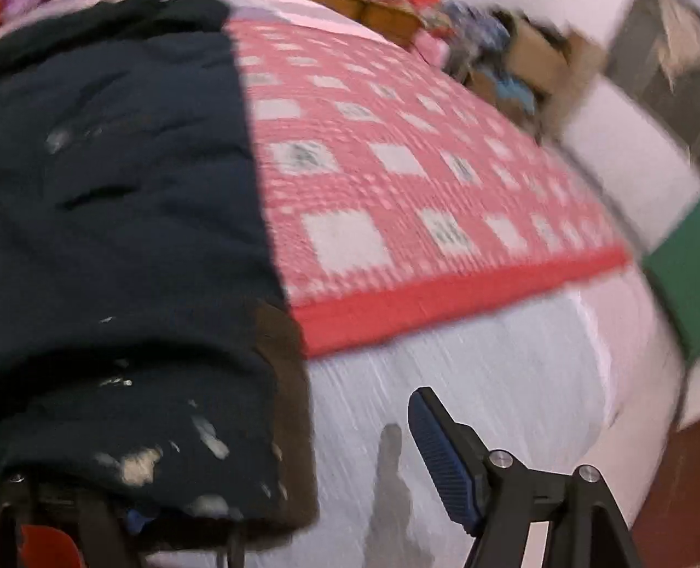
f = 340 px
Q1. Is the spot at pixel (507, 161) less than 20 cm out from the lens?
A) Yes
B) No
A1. B

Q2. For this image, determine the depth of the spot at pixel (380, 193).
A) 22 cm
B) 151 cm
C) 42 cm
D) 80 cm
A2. A

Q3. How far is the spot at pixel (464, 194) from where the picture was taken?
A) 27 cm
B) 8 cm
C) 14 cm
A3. A

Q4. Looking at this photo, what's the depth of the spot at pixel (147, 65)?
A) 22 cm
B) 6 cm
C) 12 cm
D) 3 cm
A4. A

